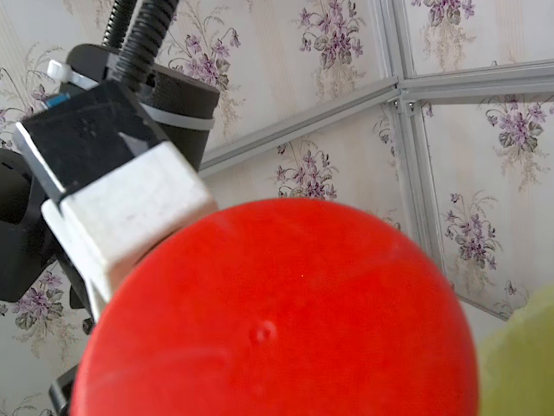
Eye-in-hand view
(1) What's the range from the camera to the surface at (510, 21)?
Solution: ~59.3 centimetres.
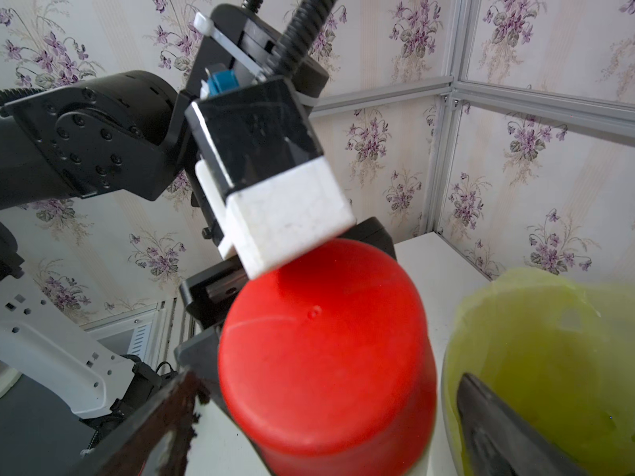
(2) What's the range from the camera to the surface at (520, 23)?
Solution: ~48.4 centimetres.
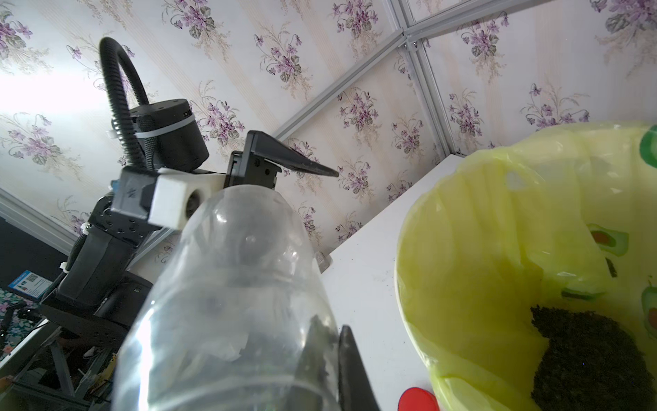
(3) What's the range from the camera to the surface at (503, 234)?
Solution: ~30.3 centimetres.
